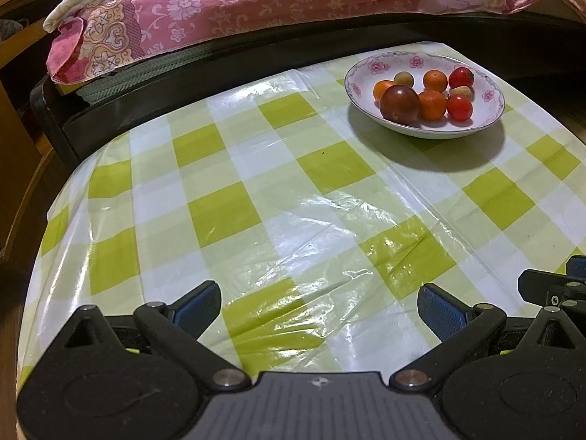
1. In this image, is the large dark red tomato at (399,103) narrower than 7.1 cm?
Yes
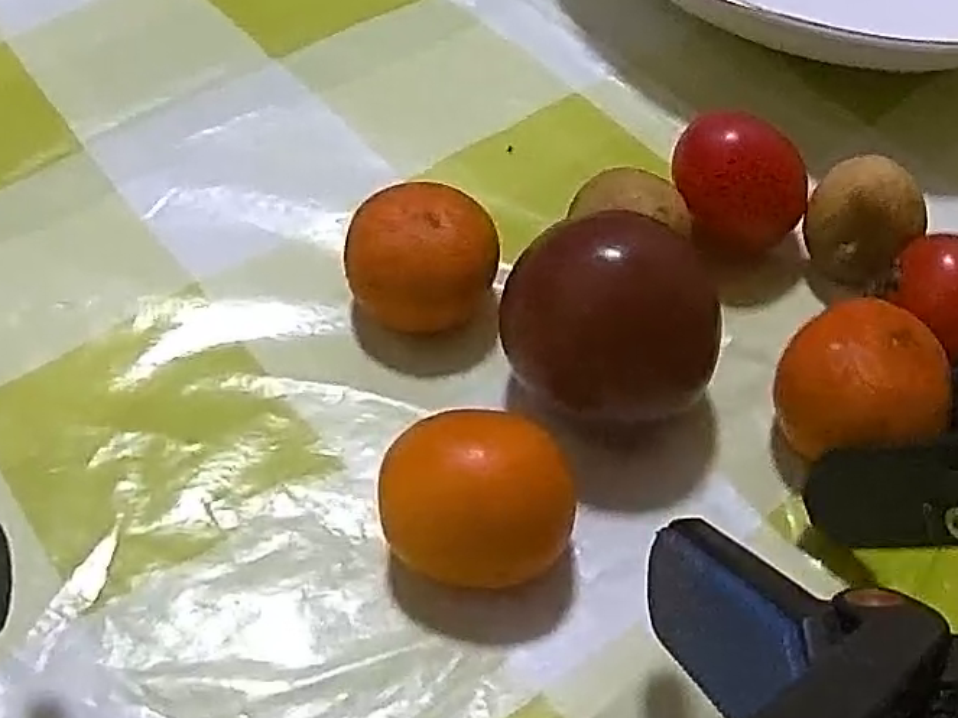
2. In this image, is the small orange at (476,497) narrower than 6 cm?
Yes
